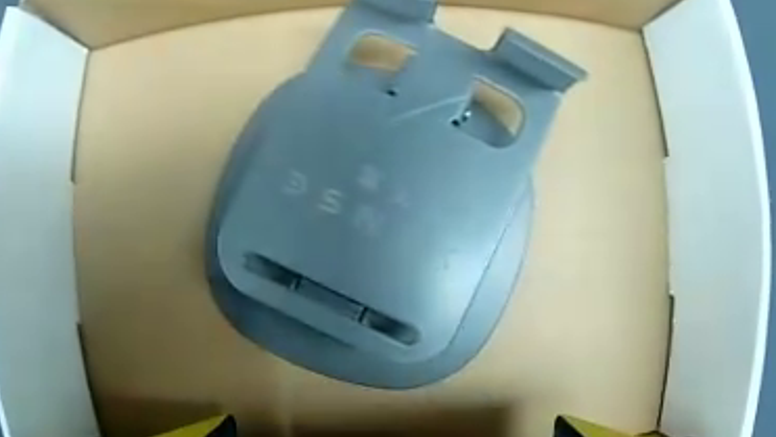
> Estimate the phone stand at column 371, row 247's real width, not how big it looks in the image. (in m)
0.084m.
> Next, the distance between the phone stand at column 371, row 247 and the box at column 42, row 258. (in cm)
9.6cm.
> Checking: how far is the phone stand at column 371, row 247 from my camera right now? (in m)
0.098m.
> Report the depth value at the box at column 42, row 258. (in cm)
9.7cm.
